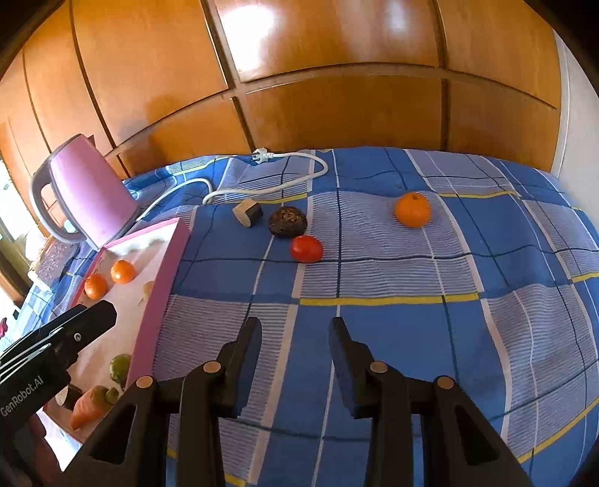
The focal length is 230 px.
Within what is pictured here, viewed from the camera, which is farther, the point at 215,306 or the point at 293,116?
the point at 293,116

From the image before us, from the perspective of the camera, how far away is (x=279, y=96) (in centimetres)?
33.7

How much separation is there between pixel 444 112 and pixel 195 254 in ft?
1.594

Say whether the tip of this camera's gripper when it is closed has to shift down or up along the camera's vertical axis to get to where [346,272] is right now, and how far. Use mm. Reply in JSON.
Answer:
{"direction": "up", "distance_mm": 26}

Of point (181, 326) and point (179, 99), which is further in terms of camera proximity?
point (179, 99)

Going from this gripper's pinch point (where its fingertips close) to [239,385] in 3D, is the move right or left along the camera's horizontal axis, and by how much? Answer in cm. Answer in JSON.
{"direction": "left", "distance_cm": 2.0}

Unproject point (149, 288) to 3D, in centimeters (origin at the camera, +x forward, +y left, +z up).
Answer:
(21.0, 15.5, -2.8)

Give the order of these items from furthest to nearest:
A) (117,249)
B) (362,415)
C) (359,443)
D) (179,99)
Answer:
(179,99)
(117,249)
(359,443)
(362,415)

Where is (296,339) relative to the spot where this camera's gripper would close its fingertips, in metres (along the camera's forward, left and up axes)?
(0.043, -0.001, -0.024)

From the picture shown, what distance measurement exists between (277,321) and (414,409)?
13.7 centimetres

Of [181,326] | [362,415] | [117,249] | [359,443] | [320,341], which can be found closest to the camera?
[362,415]

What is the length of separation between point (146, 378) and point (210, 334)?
0.422 feet

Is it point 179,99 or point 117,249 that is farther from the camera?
point 179,99

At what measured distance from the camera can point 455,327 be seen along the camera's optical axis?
14.3cm

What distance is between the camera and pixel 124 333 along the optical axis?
0.200m

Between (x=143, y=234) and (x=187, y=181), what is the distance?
0.172m

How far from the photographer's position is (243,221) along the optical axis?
0.281 meters

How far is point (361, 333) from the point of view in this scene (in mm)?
164

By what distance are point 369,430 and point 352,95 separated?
45.2cm

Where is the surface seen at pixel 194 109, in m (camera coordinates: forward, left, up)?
(0.362, 0.202, 0.309)

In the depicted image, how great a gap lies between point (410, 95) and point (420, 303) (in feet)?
1.205

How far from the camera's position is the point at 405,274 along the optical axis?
19.0cm

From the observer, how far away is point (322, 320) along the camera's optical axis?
0.179 meters

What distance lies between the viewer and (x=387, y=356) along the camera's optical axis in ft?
0.478

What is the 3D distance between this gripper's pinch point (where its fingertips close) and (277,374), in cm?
5.4

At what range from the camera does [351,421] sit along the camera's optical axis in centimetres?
11.9

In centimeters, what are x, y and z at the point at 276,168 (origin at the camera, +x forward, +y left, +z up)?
(34.5, 2.9, 14.8)
